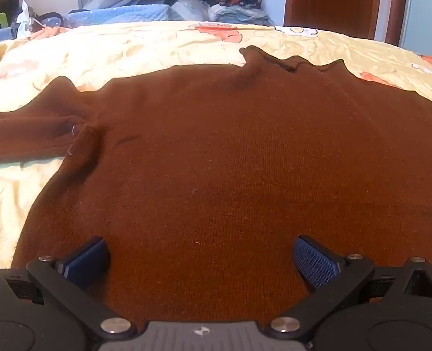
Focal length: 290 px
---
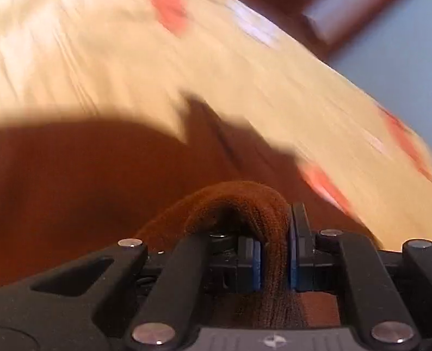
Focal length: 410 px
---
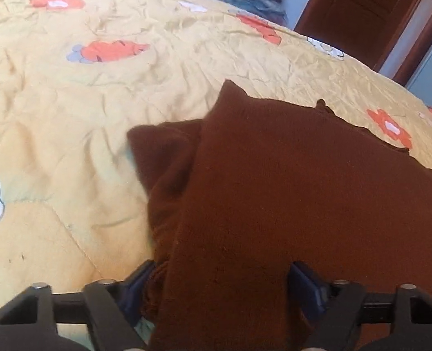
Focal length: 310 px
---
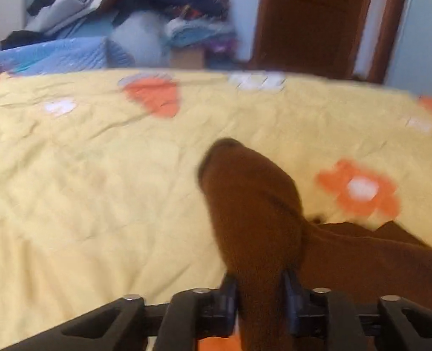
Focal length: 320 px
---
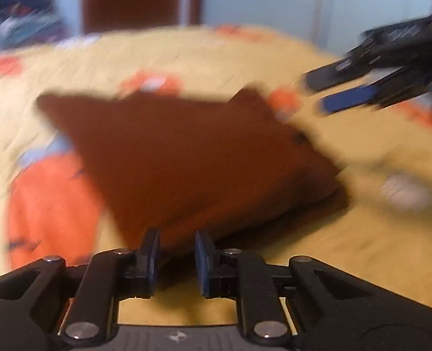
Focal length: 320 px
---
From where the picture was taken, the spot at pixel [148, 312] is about 7 inches away.
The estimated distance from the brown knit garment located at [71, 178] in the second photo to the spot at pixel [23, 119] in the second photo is 2 inches.
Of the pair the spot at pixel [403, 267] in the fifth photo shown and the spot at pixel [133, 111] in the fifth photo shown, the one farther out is the spot at pixel [133, 111] in the fifth photo shown.
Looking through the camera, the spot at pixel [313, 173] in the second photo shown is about 19 inches away.
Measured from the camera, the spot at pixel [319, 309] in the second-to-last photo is 4 inches away.
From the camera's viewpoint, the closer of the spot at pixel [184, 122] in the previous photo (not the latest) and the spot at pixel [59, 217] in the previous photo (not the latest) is the spot at pixel [59, 217] in the previous photo (not the latest).
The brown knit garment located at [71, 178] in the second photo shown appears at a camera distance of 10 inches.
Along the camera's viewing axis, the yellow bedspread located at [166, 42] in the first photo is 18 inches out.
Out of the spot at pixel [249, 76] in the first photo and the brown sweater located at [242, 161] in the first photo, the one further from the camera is the spot at pixel [249, 76] in the first photo.
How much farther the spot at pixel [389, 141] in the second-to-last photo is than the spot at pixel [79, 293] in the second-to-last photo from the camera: 8 inches.
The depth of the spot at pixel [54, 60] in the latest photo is 20 inches.
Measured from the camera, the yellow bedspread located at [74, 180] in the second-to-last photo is 11 inches away.
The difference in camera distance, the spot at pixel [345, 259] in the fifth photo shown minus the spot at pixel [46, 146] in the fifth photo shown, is -3 inches.
